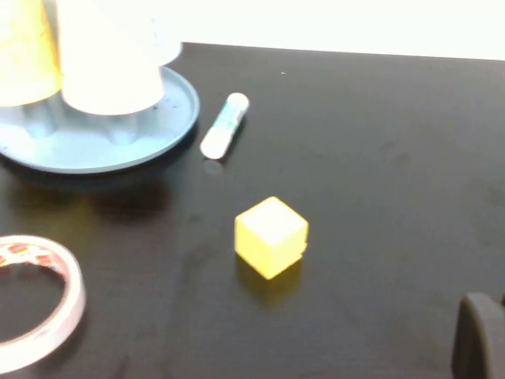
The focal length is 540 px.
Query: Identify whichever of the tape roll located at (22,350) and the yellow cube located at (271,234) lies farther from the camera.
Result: the yellow cube
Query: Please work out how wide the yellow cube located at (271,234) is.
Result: about 53 mm
